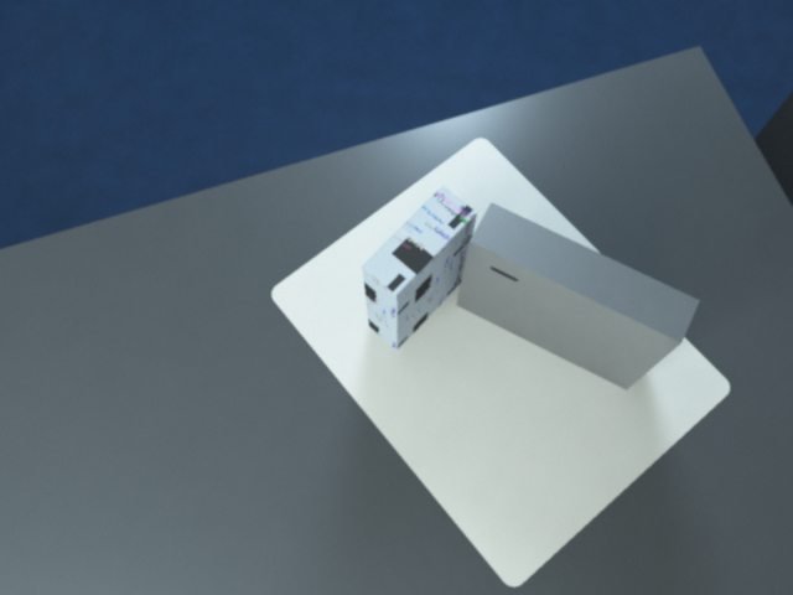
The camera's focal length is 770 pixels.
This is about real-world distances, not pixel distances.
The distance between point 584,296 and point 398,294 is 14 centimetres.
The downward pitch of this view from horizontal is 70 deg.
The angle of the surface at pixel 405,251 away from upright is 90 deg.
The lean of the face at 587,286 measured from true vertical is 90 deg.
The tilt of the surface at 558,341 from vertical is 0 deg.
